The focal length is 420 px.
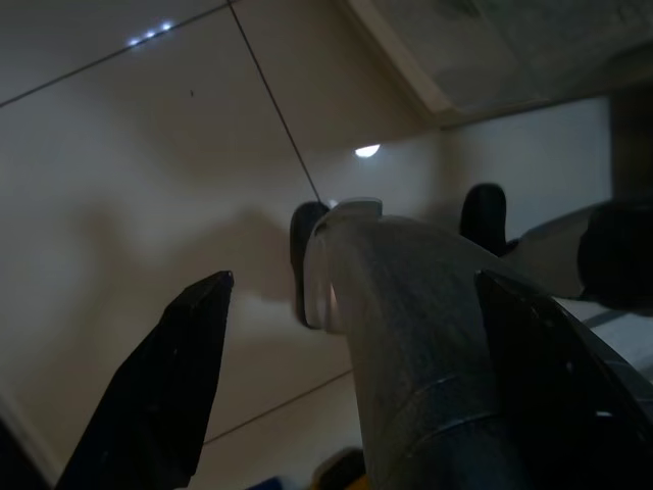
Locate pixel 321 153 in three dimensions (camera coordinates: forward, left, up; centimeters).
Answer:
(59.0, 1.1, 12.8)

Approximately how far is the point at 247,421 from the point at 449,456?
596 mm

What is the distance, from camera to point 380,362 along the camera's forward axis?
124 millimetres

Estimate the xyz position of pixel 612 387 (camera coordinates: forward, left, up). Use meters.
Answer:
(0.069, -0.047, -0.024)

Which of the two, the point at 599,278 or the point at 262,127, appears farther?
the point at 262,127

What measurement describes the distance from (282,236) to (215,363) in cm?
50.2

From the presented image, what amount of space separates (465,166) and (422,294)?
0.546 metres

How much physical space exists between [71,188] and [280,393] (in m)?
0.411

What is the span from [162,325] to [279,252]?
1.691ft

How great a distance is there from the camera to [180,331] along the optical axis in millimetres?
83

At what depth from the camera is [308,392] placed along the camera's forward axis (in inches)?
24.94

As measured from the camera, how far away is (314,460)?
653 millimetres

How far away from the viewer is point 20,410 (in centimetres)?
58.0

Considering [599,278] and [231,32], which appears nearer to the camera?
[599,278]

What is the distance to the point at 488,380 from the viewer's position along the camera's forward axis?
10.3cm

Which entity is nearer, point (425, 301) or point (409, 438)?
point (409, 438)

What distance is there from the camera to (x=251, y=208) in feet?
1.920

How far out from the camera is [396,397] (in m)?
0.111

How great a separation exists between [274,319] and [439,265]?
480 millimetres

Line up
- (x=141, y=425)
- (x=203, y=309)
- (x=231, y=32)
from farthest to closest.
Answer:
(x=231, y=32)
(x=203, y=309)
(x=141, y=425)

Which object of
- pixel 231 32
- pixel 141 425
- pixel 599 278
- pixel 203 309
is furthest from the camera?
pixel 231 32

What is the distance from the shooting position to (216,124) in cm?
56.7

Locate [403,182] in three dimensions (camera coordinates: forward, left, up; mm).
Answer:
(616, -109, 91)
